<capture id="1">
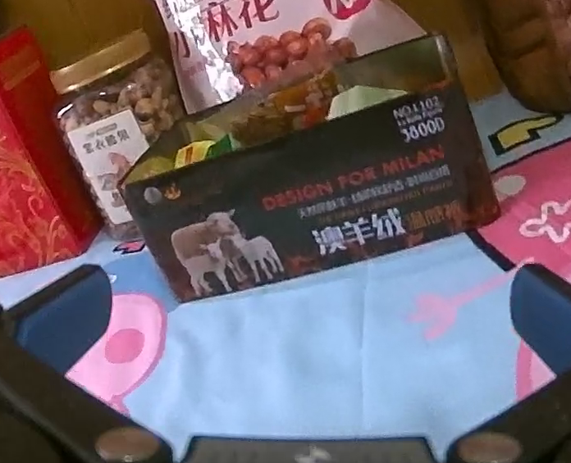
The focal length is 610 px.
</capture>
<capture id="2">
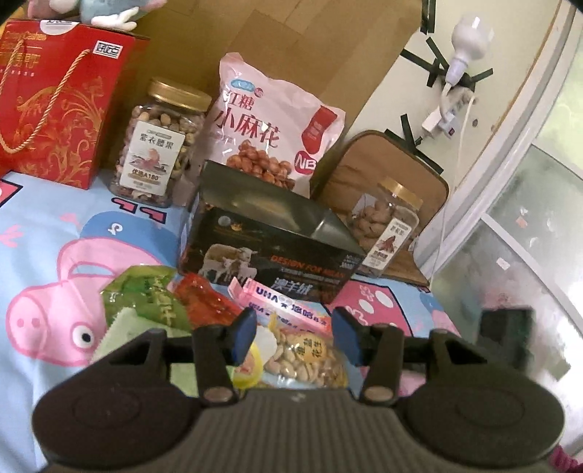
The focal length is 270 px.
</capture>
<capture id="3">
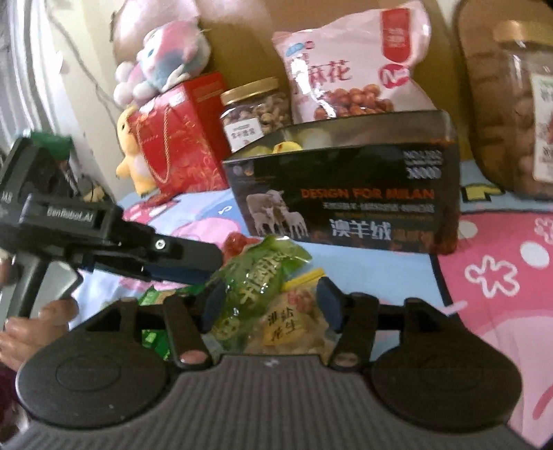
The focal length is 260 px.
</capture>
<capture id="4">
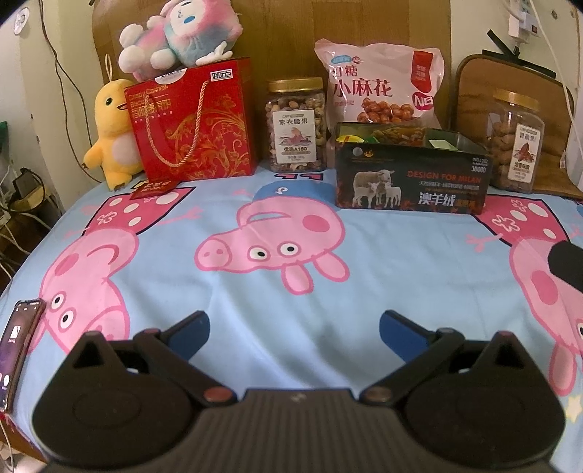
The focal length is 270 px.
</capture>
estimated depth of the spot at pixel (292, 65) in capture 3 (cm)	31.9
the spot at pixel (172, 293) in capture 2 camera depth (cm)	22.2
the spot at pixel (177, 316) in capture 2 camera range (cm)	19.8
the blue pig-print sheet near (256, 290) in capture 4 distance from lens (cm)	23.1
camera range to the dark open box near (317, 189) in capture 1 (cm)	32.4
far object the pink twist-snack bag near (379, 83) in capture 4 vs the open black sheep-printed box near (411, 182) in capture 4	pink twist-snack bag
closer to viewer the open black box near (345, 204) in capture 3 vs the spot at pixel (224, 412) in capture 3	spot at pixel (224, 412) in capture 3
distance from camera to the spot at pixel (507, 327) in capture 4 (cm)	17.5
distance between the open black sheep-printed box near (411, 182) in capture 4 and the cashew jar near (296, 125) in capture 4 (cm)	19.5
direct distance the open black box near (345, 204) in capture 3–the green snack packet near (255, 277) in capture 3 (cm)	8.6
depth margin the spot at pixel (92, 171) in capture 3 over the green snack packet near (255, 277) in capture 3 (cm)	56.8
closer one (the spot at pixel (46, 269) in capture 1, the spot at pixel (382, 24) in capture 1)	spot at pixel (382, 24) in capture 1
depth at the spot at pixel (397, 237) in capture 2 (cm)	44.9
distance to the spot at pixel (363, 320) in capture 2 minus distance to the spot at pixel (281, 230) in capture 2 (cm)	10.5
